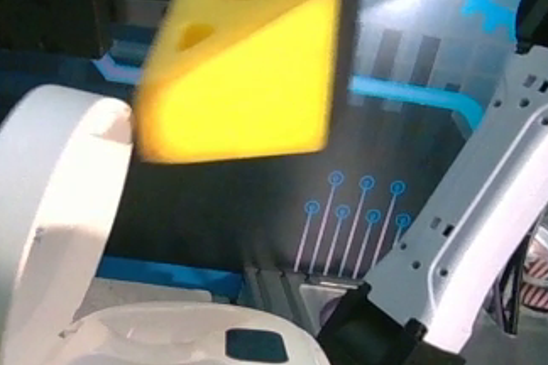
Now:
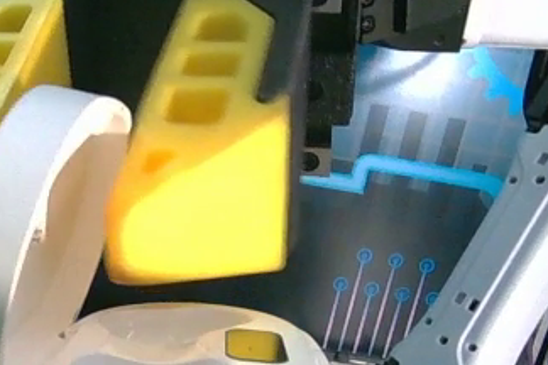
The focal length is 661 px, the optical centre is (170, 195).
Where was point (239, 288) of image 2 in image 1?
[210, 213]
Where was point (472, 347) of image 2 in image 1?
[443, 272]
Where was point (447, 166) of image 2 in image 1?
[420, 86]
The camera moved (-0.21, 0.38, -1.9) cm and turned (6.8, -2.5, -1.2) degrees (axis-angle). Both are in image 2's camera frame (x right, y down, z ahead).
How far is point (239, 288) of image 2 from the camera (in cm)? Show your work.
In image 1: (210, 213)
Lens distortion: small
With the camera's turn undone = (210, 213) rotated by (-6.8, 2.5, 1.2) degrees = (238, 294)
Disparity in y = 294 - 288 = 6 px, too small to triangulate
Depth ≈ 76.2 cm
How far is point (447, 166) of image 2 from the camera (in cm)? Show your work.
In image 1: (420, 86)
Lens distortion: small
With the camera's turn undone = (420, 86) rotated by (-6.8, 2.5, 1.2) degrees = (452, 170)
Disparity in x = 452 - 447 = 5 px, too small to triangulate
Depth ≈ 72.1 cm
